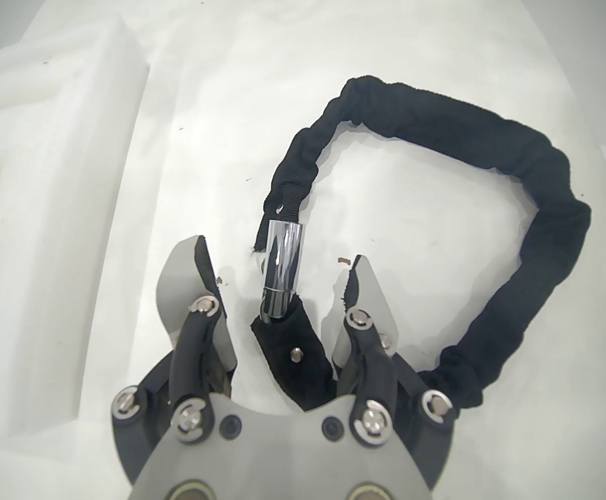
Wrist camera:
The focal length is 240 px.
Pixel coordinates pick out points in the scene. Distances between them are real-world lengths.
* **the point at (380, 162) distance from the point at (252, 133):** 99 mm
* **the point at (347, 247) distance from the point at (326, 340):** 59 mm
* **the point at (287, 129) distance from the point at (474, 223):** 147 mm
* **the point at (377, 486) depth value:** 49 mm
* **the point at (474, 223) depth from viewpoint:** 160 mm
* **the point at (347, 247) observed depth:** 157 mm
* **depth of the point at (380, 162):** 176 mm
